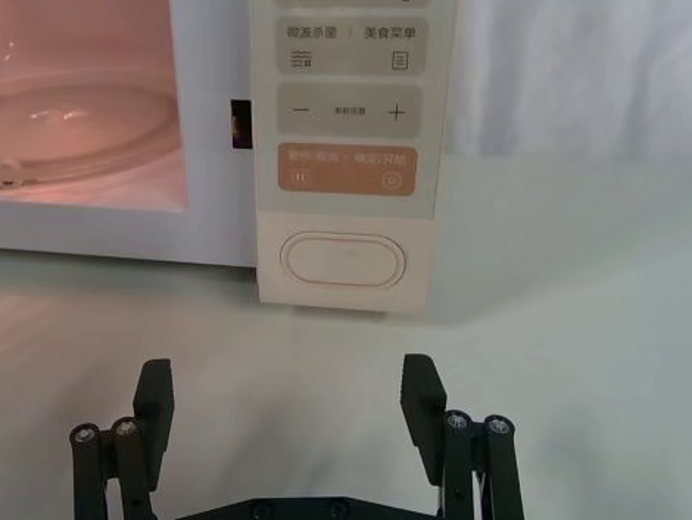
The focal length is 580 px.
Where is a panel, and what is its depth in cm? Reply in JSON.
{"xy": [345, 261], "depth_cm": 26.9}
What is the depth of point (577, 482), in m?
0.212
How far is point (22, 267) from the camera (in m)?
0.340
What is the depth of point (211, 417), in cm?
24.1
